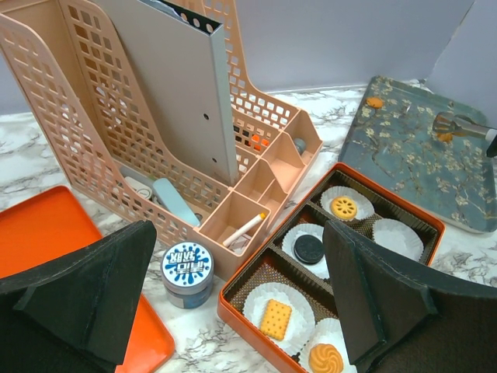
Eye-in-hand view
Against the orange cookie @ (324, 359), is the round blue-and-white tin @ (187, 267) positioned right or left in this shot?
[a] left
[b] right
[a] left
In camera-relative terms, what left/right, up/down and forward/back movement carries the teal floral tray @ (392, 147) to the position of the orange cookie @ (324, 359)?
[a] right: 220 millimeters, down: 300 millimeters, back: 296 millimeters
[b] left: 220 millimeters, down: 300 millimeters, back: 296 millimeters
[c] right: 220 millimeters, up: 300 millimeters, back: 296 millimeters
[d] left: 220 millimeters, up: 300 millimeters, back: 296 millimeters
[b] left: 220 millimeters, down: 300 millimeters, back: 296 millimeters
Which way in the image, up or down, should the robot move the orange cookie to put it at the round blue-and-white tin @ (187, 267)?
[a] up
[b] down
[a] up
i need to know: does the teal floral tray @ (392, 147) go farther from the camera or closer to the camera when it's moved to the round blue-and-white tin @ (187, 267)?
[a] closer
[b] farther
[a] closer
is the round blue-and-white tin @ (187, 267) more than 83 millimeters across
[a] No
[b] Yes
[a] No
